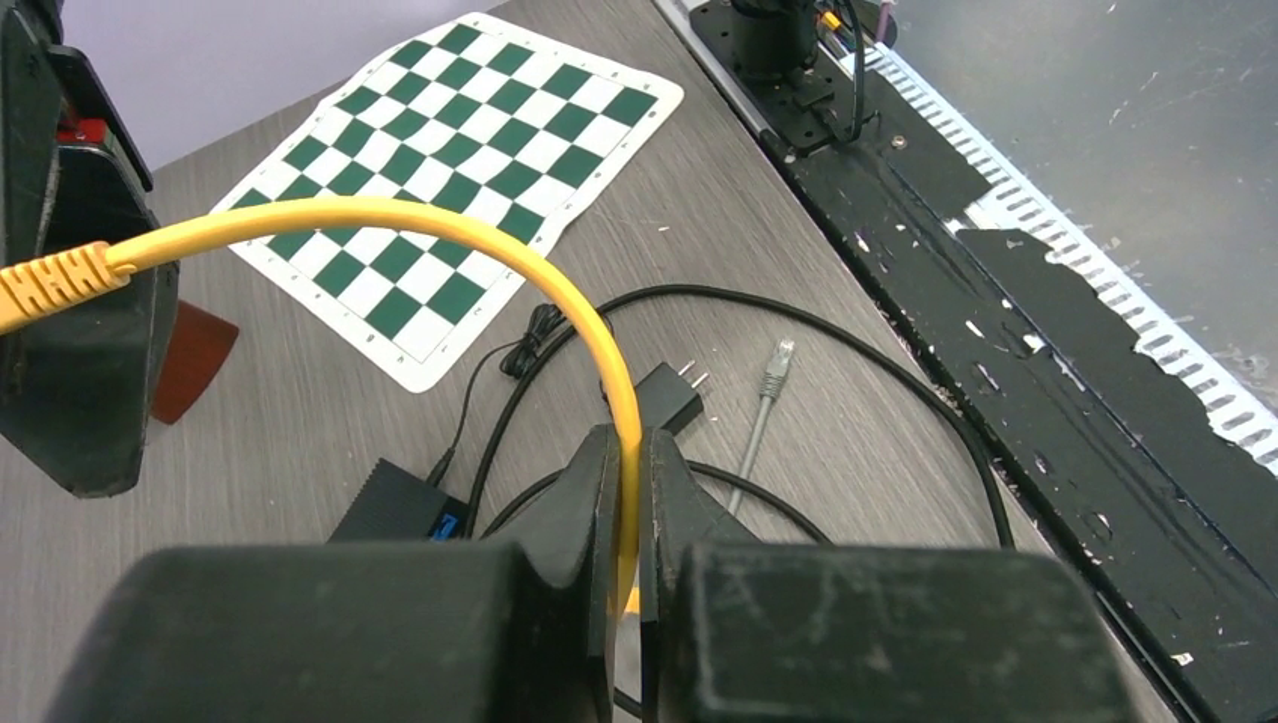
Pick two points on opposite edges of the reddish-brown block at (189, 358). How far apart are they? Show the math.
Actual span ≈ 9.1 cm
Edge pixels: (161, 420), (211, 314)
Span in pixels = √((211 − 161)² + (420 − 314)²) = 117 px
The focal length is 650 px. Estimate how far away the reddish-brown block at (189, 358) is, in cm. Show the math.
Distance = focal length × actual span ÷ span in pixels = 650 × 9.1 ÷ 117 = 50.6 cm
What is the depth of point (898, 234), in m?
0.448
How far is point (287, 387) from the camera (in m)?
0.505
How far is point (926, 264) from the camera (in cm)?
43.4
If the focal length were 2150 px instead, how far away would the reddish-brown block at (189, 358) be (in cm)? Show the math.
Distance = focal length × actual span ÷ span in pixels = 2150 × 9.1 ÷ 117 = 167.2 cm
